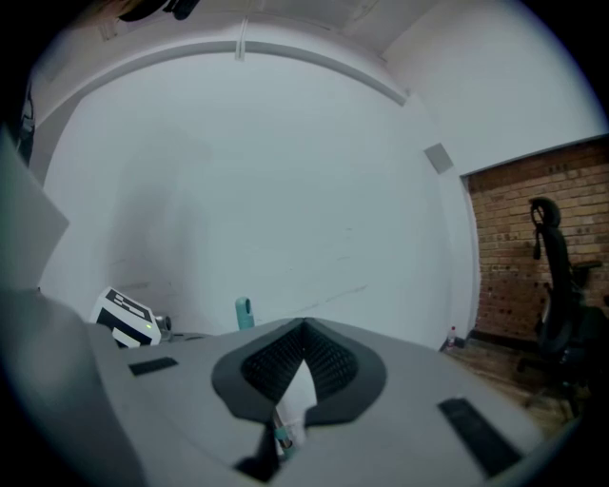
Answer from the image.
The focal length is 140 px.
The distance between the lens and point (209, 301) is 30.5 cm.
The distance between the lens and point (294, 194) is 40.6 cm.
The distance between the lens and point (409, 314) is 57.2 cm.
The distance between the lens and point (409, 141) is 73.5 cm.
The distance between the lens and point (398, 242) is 56.0 cm.
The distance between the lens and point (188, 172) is 30.2 cm.
